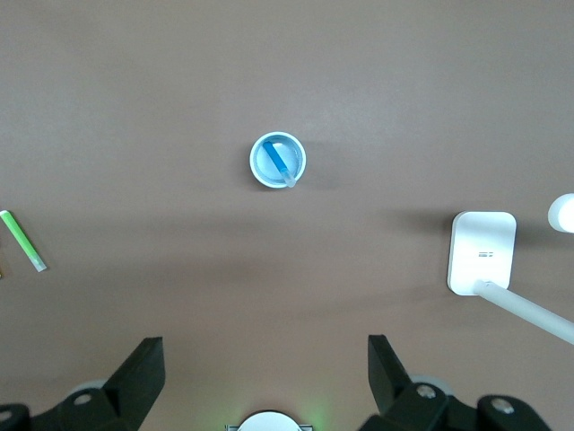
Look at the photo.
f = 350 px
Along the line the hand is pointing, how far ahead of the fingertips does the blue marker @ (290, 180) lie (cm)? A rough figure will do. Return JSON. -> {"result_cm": 41}
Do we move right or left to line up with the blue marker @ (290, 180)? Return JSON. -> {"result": "right"}
